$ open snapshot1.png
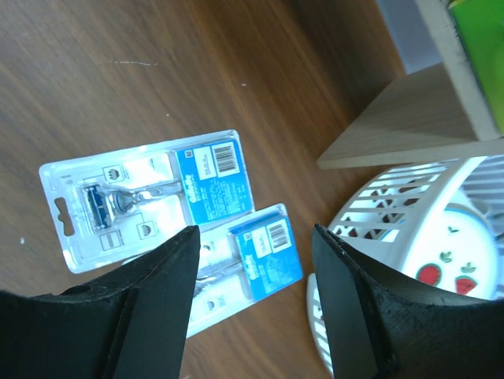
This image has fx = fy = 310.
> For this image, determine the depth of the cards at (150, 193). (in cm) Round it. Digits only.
31
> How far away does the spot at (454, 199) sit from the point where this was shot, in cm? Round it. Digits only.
43
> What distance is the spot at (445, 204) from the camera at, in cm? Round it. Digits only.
28
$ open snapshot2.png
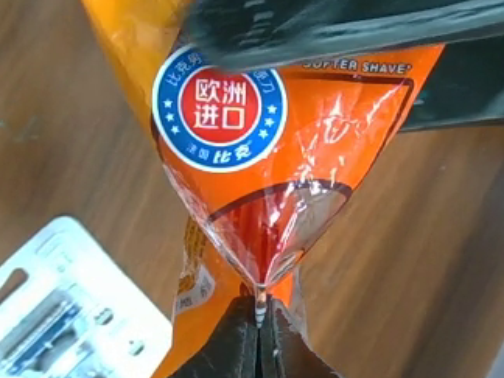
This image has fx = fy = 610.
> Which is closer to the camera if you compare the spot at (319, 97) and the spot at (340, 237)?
spot at (319, 97)
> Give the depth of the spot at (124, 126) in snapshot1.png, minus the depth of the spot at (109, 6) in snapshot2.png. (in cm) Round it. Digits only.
19
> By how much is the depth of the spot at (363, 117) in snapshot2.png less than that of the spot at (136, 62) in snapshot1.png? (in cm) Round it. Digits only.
19
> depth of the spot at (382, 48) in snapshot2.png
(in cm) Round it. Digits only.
10
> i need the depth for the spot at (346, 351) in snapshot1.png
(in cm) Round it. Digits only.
9
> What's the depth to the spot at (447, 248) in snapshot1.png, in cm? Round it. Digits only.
42
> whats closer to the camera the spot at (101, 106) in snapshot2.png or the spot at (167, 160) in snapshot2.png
spot at (167, 160) in snapshot2.png
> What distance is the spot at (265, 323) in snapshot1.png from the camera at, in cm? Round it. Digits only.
38
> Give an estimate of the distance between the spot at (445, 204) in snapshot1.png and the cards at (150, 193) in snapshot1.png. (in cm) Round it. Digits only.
28
